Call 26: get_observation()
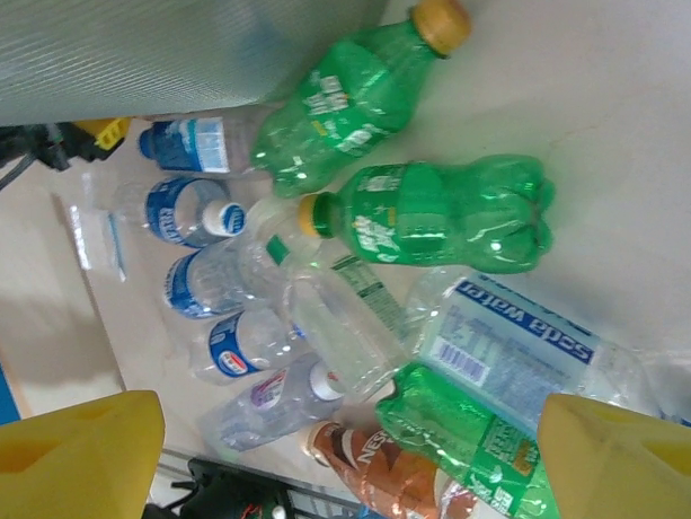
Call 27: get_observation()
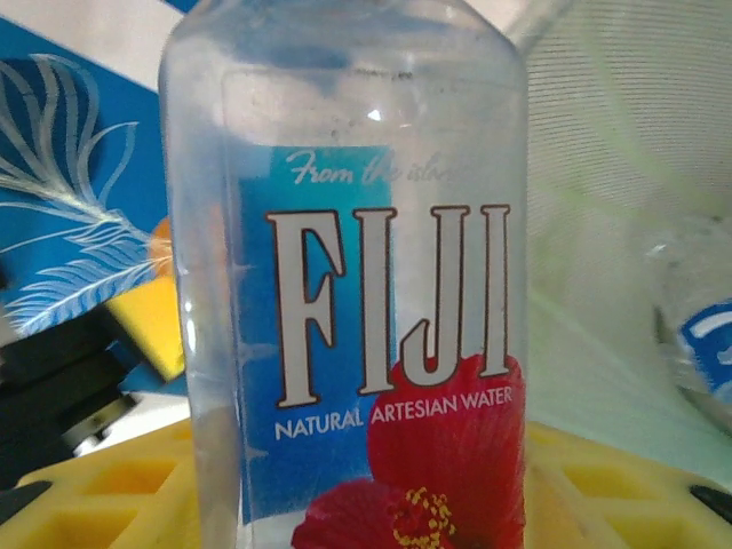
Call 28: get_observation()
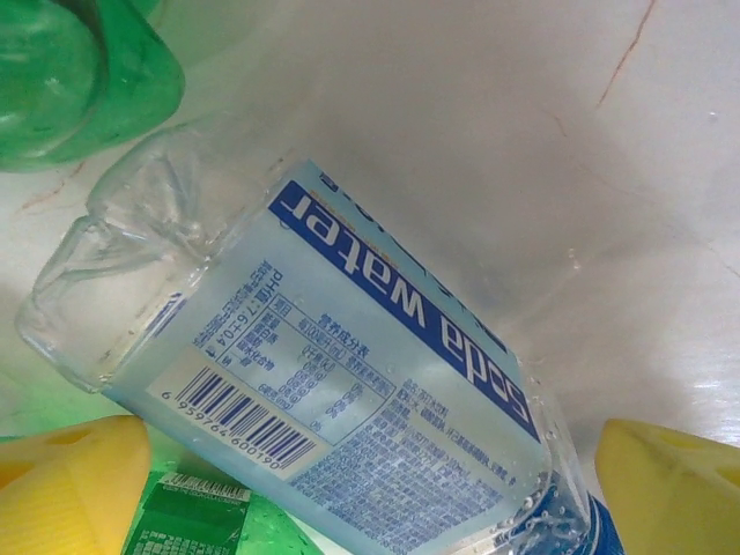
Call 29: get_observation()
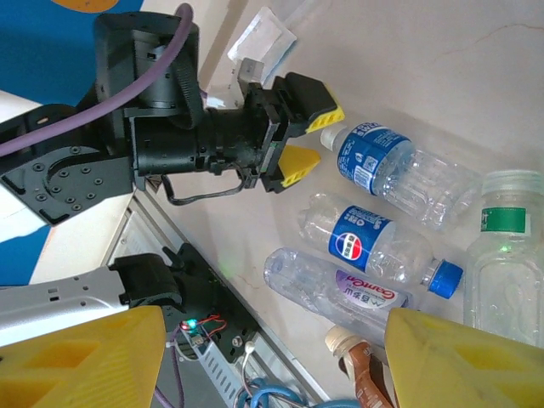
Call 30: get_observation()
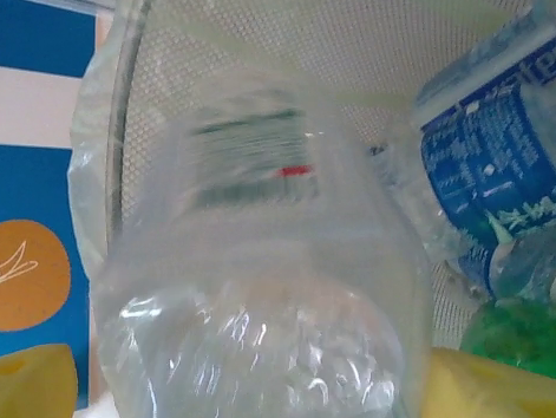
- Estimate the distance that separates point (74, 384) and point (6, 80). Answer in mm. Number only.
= 655
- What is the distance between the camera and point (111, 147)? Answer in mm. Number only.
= 231
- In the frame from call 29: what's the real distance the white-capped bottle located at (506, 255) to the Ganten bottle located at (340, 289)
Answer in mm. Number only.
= 136
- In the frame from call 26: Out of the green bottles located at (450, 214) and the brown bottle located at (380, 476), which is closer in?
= green bottles
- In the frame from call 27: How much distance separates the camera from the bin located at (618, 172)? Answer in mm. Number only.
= 302
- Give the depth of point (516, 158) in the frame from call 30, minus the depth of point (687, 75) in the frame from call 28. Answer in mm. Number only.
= 89
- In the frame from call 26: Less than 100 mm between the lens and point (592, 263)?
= no
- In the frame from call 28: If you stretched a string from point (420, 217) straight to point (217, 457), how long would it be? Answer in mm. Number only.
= 76
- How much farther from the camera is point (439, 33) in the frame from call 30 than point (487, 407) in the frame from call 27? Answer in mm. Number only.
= 215
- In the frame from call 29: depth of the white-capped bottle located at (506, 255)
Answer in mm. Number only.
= 239
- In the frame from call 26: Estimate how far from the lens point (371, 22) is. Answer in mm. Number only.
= 270
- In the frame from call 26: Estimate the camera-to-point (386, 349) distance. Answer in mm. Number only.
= 284
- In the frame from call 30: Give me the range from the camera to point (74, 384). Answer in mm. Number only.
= 91
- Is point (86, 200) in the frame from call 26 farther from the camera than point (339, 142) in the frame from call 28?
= yes
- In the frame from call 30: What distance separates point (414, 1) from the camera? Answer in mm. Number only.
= 250
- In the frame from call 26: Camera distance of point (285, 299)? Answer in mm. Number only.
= 320
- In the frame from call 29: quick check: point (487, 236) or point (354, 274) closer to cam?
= point (487, 236)
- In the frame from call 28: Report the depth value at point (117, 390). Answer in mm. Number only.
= 83
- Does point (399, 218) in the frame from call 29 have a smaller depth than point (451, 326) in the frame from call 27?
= no
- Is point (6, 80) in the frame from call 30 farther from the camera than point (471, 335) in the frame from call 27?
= yes
